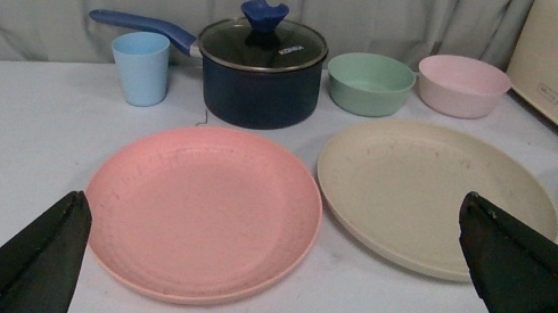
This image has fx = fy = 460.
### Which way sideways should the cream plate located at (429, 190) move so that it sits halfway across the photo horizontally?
left

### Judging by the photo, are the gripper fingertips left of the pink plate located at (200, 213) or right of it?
right

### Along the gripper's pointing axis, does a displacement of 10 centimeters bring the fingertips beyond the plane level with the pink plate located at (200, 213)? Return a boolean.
false

